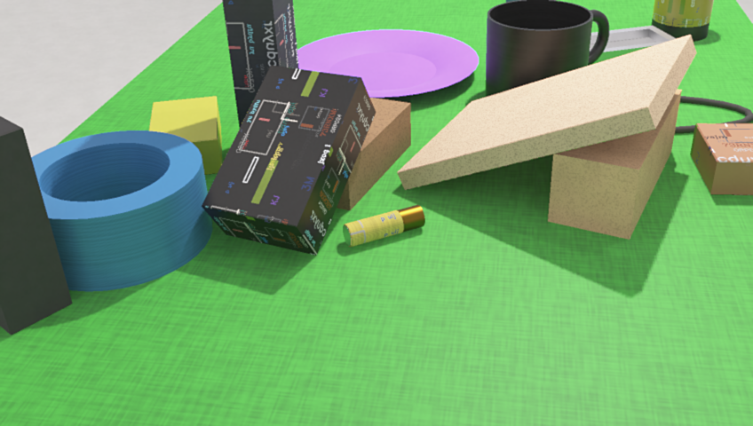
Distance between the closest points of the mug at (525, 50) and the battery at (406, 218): 18.2 cm
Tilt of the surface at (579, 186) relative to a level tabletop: 90 deg
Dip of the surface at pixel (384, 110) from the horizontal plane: 0 deg
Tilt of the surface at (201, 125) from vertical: 90 deg
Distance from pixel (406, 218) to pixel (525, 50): 20.4 cm
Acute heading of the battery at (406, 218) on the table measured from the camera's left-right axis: 25 deg
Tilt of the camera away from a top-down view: 59 deg
